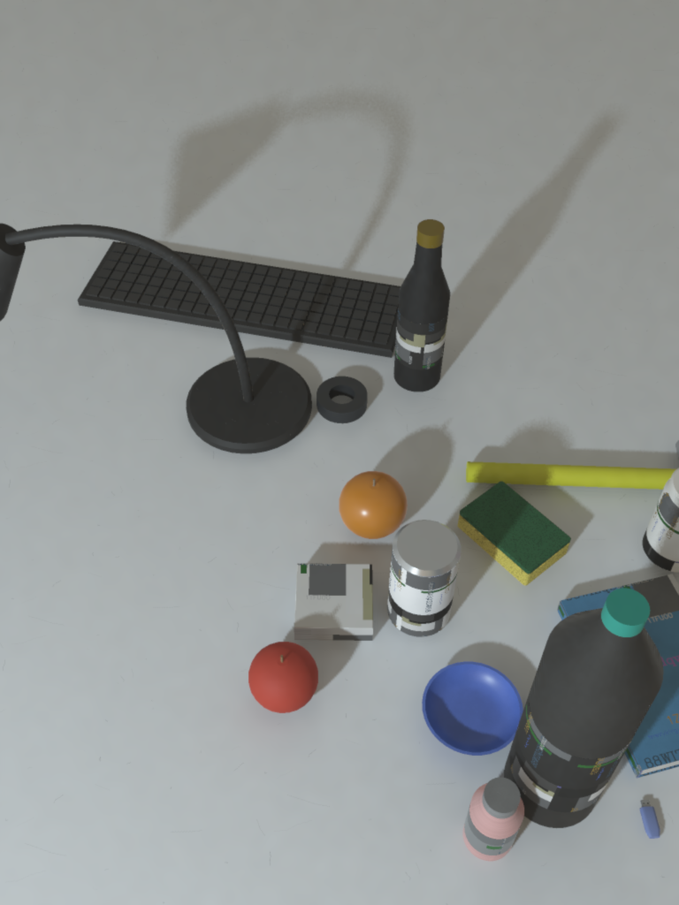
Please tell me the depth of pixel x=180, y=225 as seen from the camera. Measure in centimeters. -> 145.2cm
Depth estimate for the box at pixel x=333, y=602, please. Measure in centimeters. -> 100.9cm
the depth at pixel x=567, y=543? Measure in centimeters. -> 105.5cm
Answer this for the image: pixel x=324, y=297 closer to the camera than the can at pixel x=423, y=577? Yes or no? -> no
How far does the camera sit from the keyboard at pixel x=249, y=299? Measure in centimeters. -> 132.3cm
